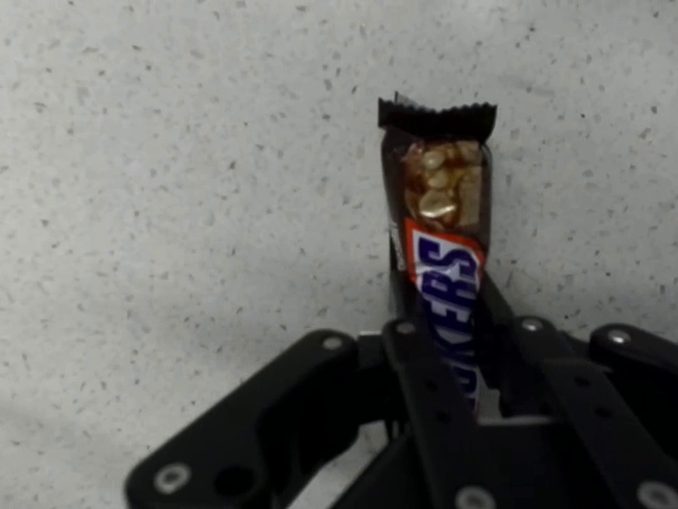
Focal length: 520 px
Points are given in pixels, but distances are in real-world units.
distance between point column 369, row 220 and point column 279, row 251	3.2 cm
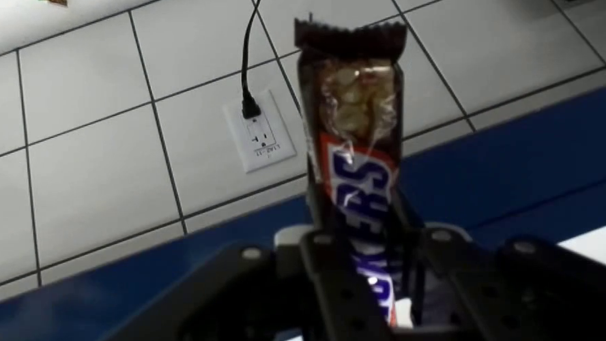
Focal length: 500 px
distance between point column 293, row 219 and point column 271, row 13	58.7 cm
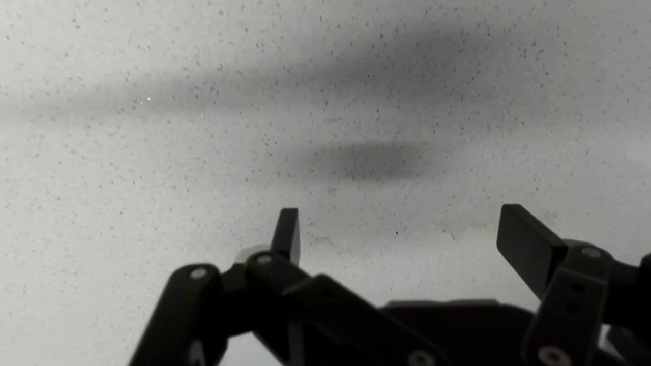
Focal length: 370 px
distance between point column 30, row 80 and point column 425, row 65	30.5 cm
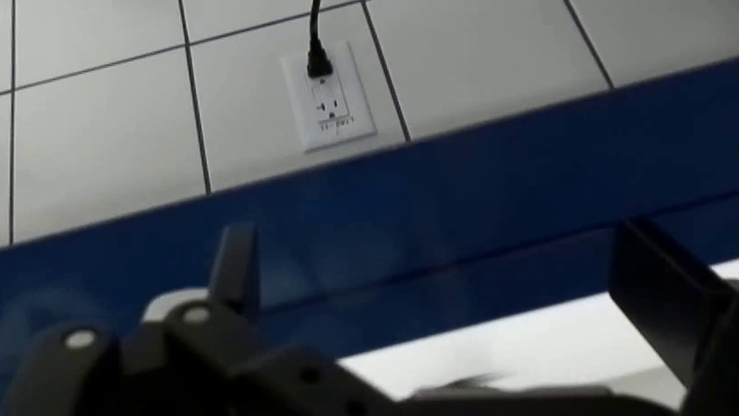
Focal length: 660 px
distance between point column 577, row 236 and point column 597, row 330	6.8 cm
